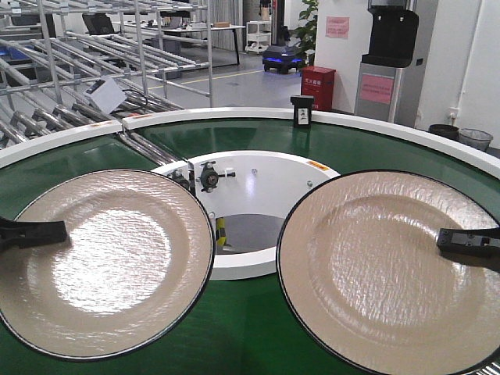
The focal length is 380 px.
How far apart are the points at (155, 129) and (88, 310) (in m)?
1.323
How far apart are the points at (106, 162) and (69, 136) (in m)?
0.232
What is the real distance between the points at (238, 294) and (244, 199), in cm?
63.1
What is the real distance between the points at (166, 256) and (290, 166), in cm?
85.5
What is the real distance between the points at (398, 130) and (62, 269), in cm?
139.7
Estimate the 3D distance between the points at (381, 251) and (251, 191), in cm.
94.3
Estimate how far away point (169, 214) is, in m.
0.463
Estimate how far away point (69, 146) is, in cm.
147.6
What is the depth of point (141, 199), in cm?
47.5
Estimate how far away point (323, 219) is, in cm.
43.0
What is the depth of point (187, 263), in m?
0.424
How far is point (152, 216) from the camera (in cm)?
46.9
